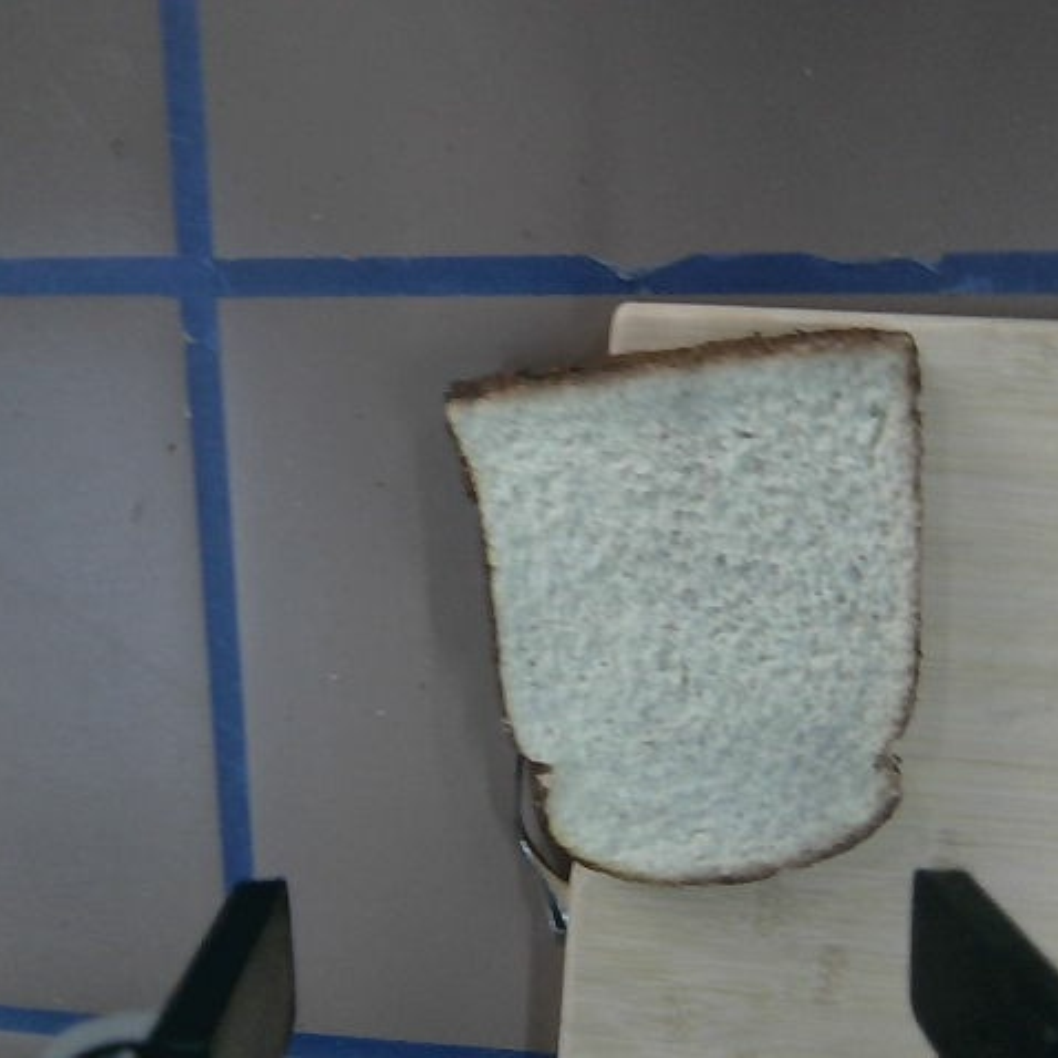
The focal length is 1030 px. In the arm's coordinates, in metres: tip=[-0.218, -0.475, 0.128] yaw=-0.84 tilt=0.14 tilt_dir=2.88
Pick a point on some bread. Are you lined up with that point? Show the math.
Bread: at (702, 514)
Spot straight below the gripper: (610, 692)
Error right in the picture ≈ 0.021 m
Error up in the picture ≈ 0.044 m
Picture right, in the arm's axes = (cos(yaw), sin(yaw)) = (cos(-0.84), sin(-0.84)) = (0.667, -0.745)
Picture up, in the arm's axes = (-sin(yaw), cos(yaw)) = (0.745, 0.667)
Move = error right × picture right + error up × picture up = 0.021 × (0.667, -0.745) + 0.044 × (0.745, 0.667) = (0.047, 0.014) m
Goal = tip + move = (-0.218, -0.475) + (0.047, 0.014) = (-0.171, -0.461) m
Distance to move = √(0.047² + 0.014²) = 0.049 m
Lined up (within 0.02 m)? 0.049 ≥ 0.02, so no
